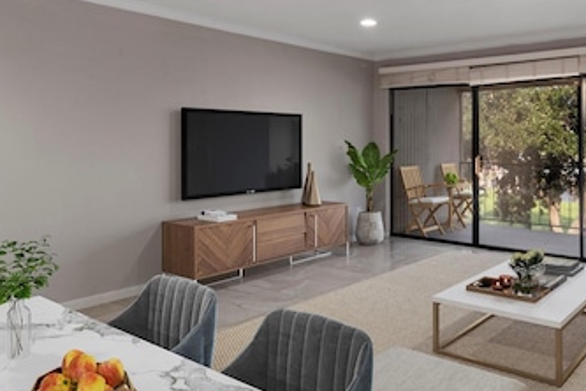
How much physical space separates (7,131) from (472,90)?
503cm

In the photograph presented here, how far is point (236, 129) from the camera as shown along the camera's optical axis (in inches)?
215

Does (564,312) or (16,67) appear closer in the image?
(564,312)

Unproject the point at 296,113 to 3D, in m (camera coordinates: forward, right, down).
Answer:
(6.12, 0.06, -0.97)

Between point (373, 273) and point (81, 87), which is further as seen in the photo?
point (373, 273)

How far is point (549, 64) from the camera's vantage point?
5403 mm

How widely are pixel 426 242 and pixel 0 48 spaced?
5.21 m

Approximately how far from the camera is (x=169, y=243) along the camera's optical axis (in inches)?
194

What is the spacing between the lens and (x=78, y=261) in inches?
176

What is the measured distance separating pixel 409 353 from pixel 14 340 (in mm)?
1575

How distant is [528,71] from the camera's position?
5564mm

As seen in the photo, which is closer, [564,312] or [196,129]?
[564,312]

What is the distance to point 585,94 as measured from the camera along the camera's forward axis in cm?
536

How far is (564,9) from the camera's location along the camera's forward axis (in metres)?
4.45

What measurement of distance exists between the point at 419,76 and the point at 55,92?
425 cm

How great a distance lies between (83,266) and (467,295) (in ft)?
9.97

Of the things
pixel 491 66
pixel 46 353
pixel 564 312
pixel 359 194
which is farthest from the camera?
pixel 359 194

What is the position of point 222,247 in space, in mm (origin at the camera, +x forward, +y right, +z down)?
(4911, -615, 454)

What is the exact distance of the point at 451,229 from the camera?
7089 millimetres

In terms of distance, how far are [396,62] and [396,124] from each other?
2.77ft

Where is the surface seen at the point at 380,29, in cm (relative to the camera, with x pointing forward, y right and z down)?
(539, 95, -178)

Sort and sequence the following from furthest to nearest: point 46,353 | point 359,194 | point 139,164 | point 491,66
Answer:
point 359,194, point 491,66, point 139,164, point 46,353

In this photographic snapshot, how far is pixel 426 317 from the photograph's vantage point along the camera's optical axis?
4.03 metres
